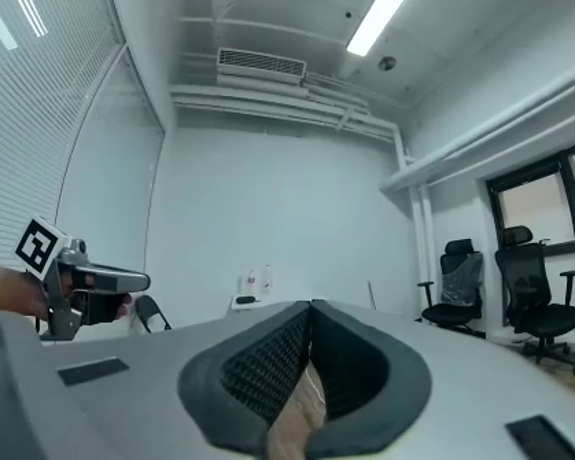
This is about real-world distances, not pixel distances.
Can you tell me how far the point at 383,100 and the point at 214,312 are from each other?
11.266 feet

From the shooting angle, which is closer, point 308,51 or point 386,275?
point 308,51

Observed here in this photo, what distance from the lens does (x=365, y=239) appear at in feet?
8.753

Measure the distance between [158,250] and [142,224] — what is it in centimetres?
42.9

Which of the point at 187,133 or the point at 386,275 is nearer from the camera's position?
the point at 187,133

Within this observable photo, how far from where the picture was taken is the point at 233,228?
7.623 ft

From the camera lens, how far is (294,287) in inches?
93.85

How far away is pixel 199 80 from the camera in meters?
2.086

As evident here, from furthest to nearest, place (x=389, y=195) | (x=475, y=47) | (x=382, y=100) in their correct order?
(x=389, y=195), (x=382, y=100), (x=475, y=47)

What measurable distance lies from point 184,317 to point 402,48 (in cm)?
401.8

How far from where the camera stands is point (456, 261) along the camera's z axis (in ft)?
6.645

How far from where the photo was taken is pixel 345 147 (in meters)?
2.792

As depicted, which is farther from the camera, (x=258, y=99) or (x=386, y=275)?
(x=386, y=275)

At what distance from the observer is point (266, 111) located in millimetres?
2212

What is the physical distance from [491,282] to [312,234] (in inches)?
86.28

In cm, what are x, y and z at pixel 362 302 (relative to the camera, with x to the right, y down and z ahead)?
(95.1, 96.4, 254.7)

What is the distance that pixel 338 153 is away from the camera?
2.751 metres

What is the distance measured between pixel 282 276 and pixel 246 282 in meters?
0.398

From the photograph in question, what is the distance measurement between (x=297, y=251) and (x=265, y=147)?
4.494 feet

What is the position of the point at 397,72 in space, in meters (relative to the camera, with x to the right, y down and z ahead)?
(1.469, -2.128, 2.074)

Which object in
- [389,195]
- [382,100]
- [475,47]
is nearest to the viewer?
[475,47]

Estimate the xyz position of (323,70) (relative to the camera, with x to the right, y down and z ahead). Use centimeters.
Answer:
(44.2, -214.5, 227.4)

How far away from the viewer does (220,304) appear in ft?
7.215
